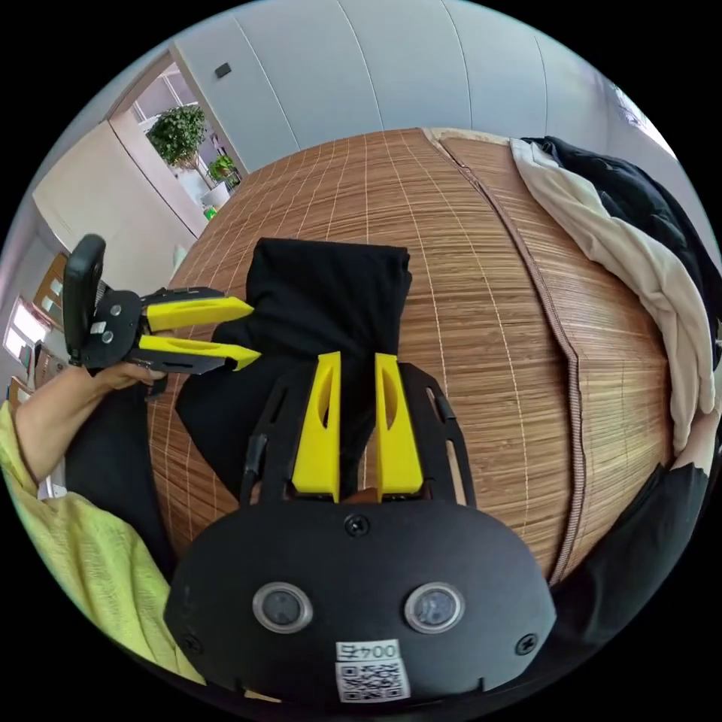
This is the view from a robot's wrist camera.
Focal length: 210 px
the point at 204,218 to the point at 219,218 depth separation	95 cm.
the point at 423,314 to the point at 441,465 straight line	16 cm.
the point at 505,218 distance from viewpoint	22 cm.
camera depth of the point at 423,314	20 cm.
